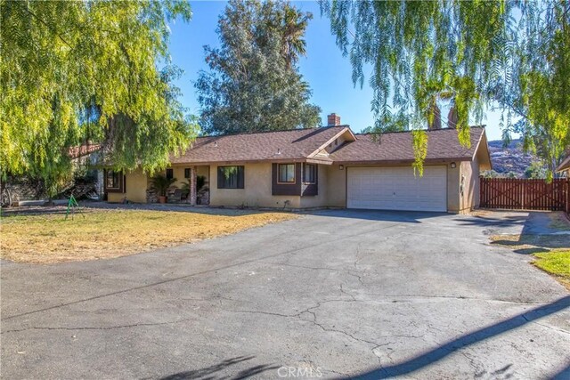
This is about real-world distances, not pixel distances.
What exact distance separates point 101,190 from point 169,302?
25.6m

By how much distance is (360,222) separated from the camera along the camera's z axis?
15.0m

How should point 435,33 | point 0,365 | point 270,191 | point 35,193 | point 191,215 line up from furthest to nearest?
1. point 35,193
2. point 270,191
3. point 191,215
4. point 435,33
5. point 0,365

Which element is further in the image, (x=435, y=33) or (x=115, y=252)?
(x=115, y=252)

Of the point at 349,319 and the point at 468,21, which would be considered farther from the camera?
the point at 349,319

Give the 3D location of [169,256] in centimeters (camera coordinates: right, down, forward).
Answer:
(-241, 139, 859)

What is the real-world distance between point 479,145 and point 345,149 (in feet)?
22.9

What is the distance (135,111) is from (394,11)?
12.9ft

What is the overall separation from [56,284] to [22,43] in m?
3.64

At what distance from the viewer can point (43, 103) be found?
18.4ft

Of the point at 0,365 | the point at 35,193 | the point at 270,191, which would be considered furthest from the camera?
the point at 35,193

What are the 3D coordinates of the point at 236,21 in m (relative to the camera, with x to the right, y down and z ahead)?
(-4.15, -14.39, 35.19)

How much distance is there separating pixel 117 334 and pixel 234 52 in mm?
32617

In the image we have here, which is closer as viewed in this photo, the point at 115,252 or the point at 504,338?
the point at 504,338

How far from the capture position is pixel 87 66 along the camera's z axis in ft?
16.8

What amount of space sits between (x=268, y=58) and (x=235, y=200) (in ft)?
54.1

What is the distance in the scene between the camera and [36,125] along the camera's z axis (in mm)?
6004

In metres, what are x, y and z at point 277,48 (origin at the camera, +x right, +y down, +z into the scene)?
(-0.63, -11.75, 34.16)

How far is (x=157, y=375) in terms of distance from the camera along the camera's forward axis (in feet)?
11.1

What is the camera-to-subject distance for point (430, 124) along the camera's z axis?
184 inches

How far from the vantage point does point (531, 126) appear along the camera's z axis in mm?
4598

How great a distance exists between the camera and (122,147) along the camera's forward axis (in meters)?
19.0

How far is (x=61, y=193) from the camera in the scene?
27.2 meters
